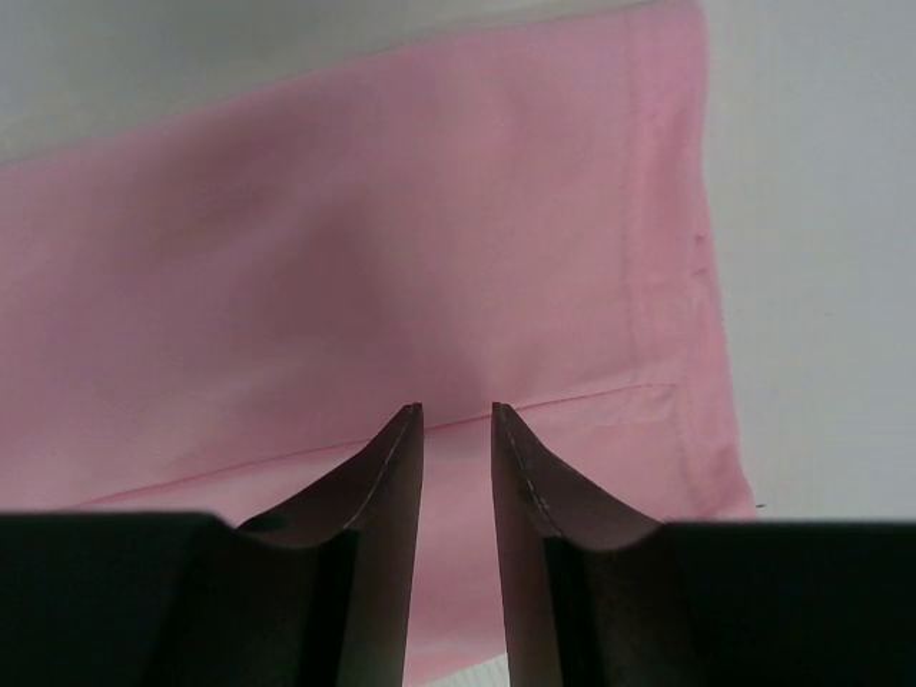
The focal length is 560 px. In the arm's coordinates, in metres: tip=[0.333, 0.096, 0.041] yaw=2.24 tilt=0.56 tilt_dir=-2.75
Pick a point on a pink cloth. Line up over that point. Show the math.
Pink cloth: pixel (455, 225)
Where the gripper would land: (435, 364)
Gap right in the picture ≈ 0.006 m
Gap up in the picture ≈ 0.046 m
Picture right, in the arm's axes = (cos(yaw), sin(yaw)) = (cos(2.24), sin(2.24)) = (-0.620, 0.784)
Picture up, in the arm's axes = (-sin(yaw), cos(yaw)) = (-0.784, -0.620)
Move = gap right × picture right + gap up × picture up = 0.006 × (-0.620, 0.784) + 0.046 × (-0.784, -0.620) = (-0.040, -0.024) m
New position = tip + move = (0.333, 0.096) + (-0.040, -0.024) = (0.293, 0.072) m
Length of the move = √((-0.040)² + (-0.024)²) = 0.047 m
Already lined up (within 0.02 m)? 0.047 ≥ 0.02, so no
